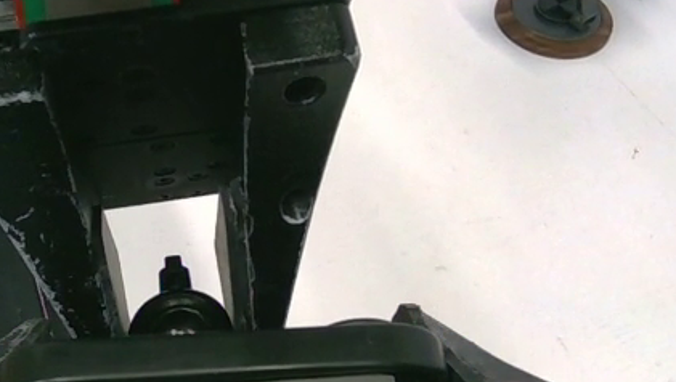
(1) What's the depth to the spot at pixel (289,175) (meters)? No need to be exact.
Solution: Roughly 0.15 m.
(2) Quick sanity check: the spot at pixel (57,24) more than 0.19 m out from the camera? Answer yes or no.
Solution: No.
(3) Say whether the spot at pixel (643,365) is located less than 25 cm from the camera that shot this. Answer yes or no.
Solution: No.
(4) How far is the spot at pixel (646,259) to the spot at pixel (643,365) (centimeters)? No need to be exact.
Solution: Roughly 8 cm.
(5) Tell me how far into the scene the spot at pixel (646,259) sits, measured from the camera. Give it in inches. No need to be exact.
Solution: Roughly 19 in.
